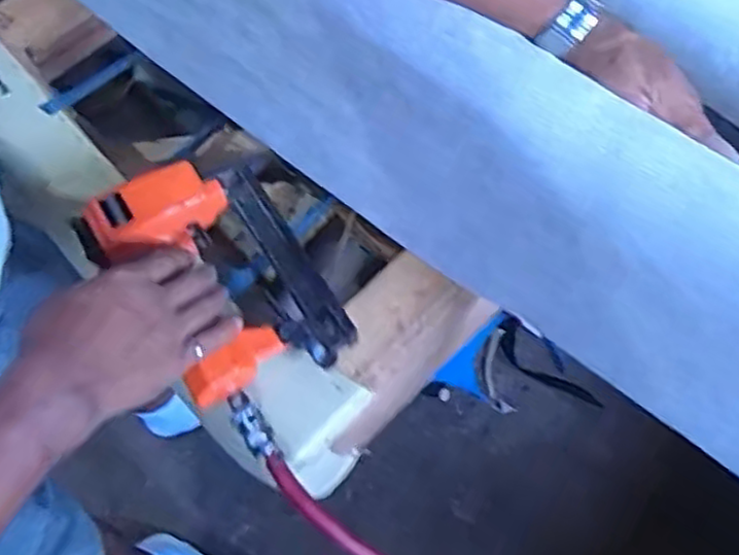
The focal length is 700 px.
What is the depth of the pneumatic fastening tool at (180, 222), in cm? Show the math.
Edges: (184, 160), (319, 365)
True size across the view ≈ 19.5 cm
Apparent size = √((319 - 184)² + (365 - 160)²) = 245 px
Depth = focal length × true size / apparent size = 700 × 19.5 / 245 = 55.7 cm
